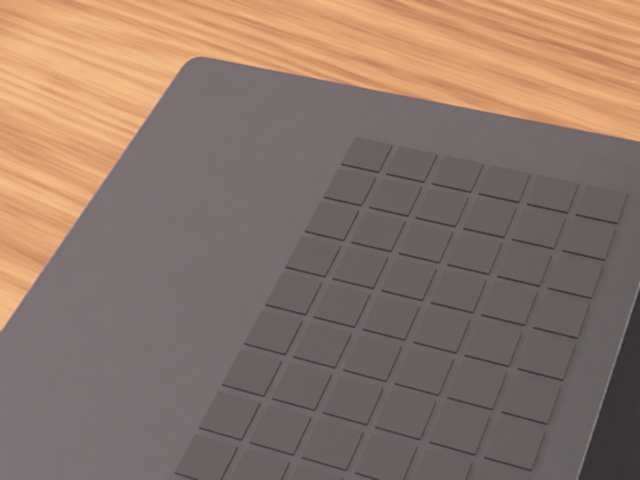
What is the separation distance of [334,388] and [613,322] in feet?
0.331

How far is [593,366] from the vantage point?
1.556 ft

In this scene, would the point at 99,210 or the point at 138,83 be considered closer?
the point at 99,210

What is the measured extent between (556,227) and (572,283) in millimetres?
28

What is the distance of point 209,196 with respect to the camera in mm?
548

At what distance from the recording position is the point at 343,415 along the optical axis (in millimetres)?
469

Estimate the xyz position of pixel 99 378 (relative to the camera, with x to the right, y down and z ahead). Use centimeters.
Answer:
(-7.8, 4.9, 49.1)

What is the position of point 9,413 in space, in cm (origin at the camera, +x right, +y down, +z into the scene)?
(-10.8, 6.1, 48.4)

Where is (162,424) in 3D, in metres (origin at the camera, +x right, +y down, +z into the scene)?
(-0.054, 0.063, 0.475)

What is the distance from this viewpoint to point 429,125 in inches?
22.17

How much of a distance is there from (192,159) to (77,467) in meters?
0.149

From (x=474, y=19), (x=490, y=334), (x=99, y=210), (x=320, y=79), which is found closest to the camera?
(x=490, y=334)

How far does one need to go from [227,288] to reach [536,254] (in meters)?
0.115

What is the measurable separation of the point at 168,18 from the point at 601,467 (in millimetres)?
346

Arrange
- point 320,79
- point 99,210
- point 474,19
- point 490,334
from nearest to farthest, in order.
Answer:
point 490,334, point 99,210, point 320,79, point 474,19

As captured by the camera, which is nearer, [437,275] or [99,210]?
[437,275]

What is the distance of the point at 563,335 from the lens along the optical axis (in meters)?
0.484

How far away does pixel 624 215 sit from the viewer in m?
0.520

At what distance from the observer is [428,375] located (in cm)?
47.7

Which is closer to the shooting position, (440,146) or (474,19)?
(440,146)

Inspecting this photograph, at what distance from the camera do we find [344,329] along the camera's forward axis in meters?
0.496

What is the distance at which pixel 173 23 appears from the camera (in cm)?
64.6

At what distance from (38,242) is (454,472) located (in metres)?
0.205
